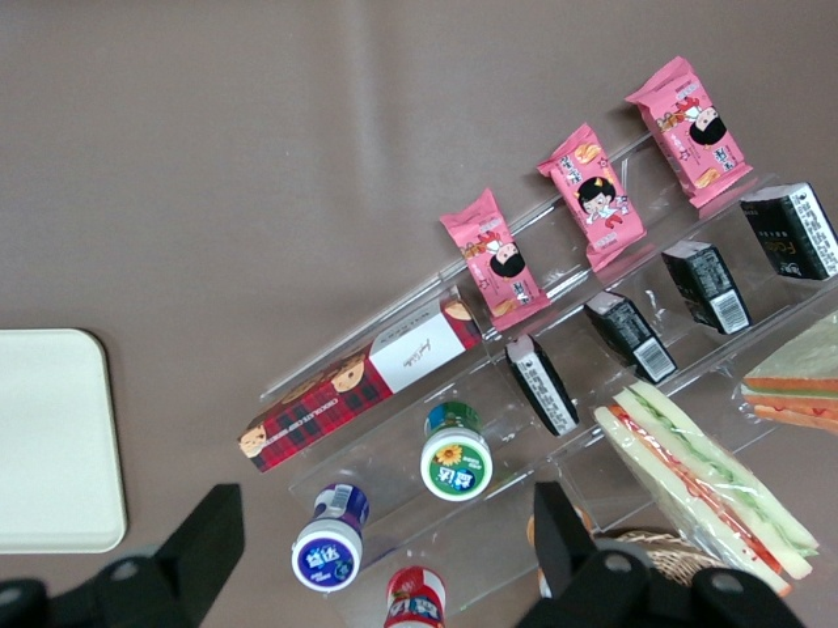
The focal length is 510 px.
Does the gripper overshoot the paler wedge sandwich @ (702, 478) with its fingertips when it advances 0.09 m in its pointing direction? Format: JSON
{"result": false}

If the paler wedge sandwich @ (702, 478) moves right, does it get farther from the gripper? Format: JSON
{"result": true}

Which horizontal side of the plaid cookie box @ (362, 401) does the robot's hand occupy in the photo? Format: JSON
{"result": "right"}

